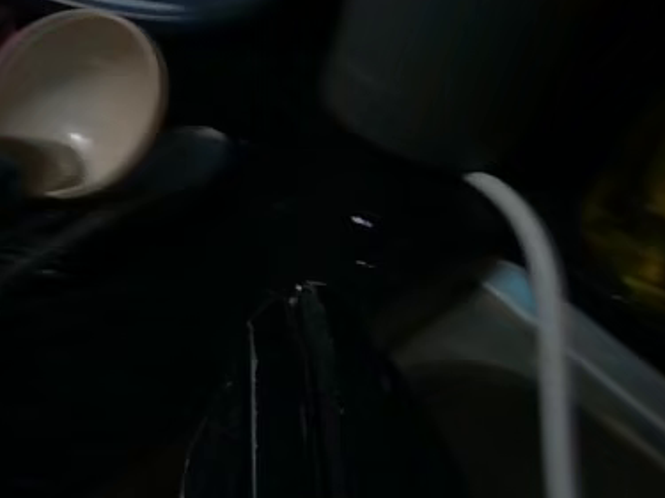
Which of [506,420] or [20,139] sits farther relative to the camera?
[506,420]

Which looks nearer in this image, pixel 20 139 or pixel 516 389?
pixel 20 139

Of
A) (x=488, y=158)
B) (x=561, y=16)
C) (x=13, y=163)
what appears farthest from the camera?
(x=488, y=158)

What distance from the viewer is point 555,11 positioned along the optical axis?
11.75 inches

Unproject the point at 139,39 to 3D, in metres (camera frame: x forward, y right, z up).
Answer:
(0.242, -0.068, 0.074)

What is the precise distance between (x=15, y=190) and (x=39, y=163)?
1.9 centimetres

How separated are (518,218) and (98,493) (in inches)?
9.05

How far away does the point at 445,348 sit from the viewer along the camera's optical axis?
1.044 ft

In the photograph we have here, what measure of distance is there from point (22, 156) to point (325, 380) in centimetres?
20.0

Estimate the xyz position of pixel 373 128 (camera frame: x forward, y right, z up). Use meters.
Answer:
(0.353, 0.019, 0.060)

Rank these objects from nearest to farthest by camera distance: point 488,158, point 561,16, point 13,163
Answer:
1. point 13,163
2. point 561,16
3. point 488,158

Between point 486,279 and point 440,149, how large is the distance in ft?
0.210

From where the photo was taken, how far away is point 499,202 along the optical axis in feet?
1.166

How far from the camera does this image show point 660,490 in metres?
0.314

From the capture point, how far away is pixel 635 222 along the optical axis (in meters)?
0.350

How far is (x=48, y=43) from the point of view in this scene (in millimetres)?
244

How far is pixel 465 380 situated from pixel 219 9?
0.233 m

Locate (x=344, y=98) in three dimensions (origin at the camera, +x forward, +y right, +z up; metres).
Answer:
(0.362, 0.006, 0.077)

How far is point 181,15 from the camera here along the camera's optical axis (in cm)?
36.9

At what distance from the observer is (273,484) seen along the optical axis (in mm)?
70

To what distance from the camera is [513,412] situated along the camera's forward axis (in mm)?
319

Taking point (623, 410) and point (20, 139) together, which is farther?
point (623, 410)

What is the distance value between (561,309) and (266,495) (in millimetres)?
288
